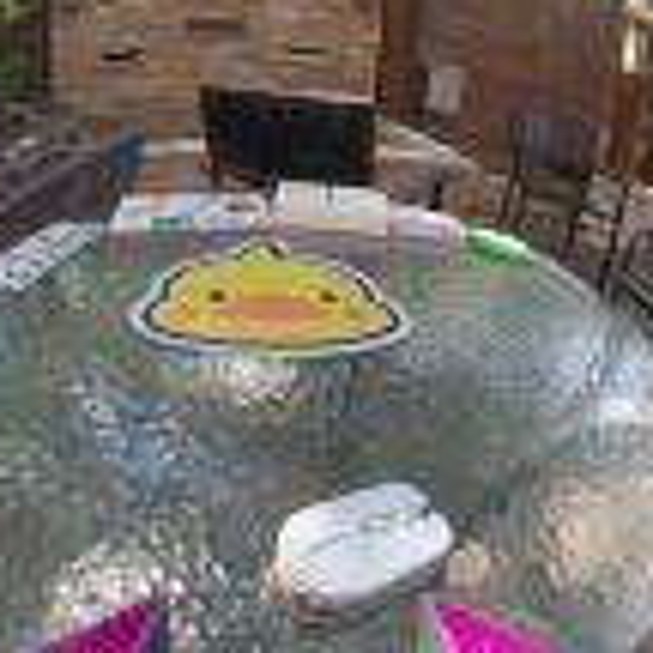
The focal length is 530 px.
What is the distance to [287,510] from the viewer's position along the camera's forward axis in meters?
0.28

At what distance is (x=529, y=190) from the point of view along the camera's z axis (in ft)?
8.11

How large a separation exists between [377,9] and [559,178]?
6.584 feet

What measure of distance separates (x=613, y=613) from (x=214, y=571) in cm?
22.5

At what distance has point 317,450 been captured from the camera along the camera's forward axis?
1.073 ft

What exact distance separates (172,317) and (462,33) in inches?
189.15

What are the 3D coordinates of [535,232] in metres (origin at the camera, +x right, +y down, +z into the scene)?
(1.387, -0.661, 3.316)

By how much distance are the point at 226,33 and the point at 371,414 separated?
410.2cm

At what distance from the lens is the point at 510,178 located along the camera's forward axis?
2.83m

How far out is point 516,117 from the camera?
4.68 metres

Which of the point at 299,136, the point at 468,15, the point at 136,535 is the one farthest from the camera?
the point at 468,15

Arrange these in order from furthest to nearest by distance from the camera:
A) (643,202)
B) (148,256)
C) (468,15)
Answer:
(468,15) > (643,202) > (148,256)

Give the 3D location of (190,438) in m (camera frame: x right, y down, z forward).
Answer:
(-0.087, 0.070, 0.324)

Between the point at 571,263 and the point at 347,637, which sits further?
the point at 571,263

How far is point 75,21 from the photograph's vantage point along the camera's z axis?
3.24m

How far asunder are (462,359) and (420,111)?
14.735 feet

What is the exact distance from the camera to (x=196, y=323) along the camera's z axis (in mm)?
443

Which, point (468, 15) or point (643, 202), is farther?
point (468, 15)

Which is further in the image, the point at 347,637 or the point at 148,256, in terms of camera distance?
the point at 148,256

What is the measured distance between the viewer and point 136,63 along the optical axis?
11.720 ft

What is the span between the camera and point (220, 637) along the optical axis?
20.9 centimetres

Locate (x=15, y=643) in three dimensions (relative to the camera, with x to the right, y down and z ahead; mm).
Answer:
(-146, 144, 182)

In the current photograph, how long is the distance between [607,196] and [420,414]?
3.26 meters
